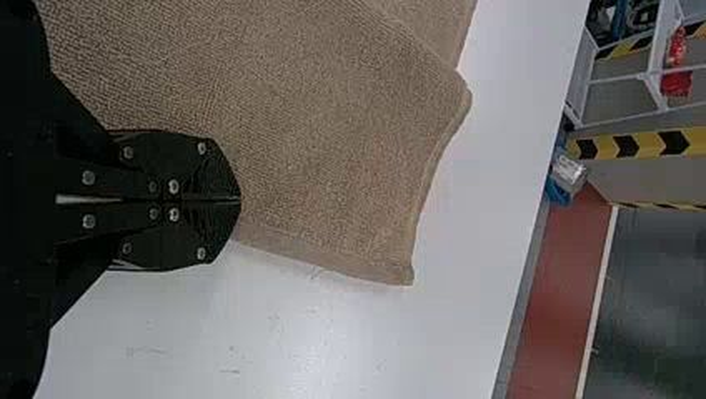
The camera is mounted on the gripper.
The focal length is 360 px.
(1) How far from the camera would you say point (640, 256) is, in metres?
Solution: 2.958 m.
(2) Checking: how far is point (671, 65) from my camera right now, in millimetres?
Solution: 1640 mm.
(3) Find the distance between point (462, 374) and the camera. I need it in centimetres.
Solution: 32.5 cm.
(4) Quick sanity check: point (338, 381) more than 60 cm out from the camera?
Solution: Nope.
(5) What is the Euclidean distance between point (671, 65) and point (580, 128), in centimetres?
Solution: 49.9 cm.
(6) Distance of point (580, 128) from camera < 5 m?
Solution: Yep.
